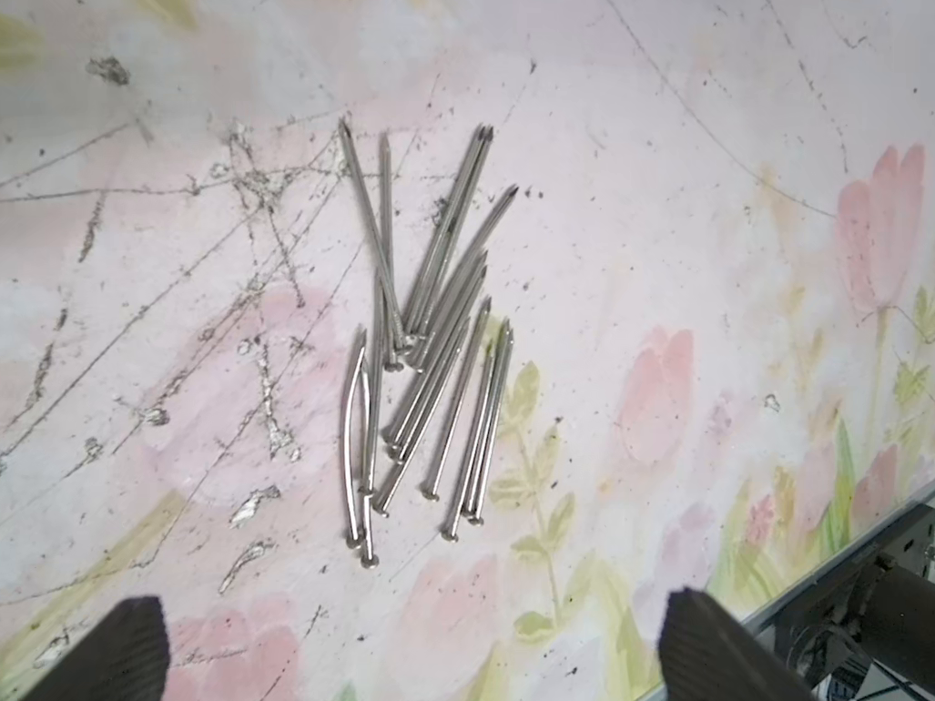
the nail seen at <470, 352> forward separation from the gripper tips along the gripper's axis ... 13.5 centimetres
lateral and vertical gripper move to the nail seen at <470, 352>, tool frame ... right: 2.2 centimetres, down: 3.9 centimetres
